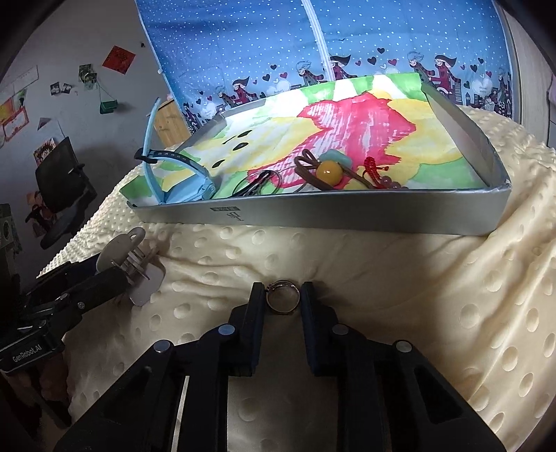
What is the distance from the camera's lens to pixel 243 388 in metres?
0.075

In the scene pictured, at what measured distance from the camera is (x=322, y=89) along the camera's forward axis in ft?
0.841

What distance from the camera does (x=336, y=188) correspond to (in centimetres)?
13.8

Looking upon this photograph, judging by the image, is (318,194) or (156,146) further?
(156,146)

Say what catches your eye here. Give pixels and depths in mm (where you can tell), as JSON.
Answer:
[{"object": "cream dimpled blanket", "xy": [382, 278], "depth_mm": 93}, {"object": "shallow silver tray", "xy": [313, 217], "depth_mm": 116}, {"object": "thin silver metal ring", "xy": [282, 296]}]

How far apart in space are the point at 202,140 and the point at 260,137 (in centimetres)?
12.8

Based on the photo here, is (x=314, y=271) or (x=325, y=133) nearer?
(x=314, y=271)

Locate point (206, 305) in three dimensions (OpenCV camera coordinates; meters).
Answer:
(-0.041, 0.040, 0.112)

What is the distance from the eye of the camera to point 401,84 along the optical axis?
199 mm

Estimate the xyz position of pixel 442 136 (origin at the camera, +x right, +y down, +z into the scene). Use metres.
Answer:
(0.151, -0.091, 0.139)

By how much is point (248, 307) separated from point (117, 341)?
0.345 feet

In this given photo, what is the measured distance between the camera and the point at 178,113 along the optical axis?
1.089 metres

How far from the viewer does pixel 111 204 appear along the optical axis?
314 mm

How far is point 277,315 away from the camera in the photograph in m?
0.103

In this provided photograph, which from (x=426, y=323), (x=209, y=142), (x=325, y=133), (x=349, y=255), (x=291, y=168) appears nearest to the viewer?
(x=426, y=323)

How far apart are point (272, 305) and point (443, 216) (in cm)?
9.8

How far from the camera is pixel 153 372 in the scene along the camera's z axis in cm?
5.1

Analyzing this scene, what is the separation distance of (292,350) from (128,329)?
0.112 meters
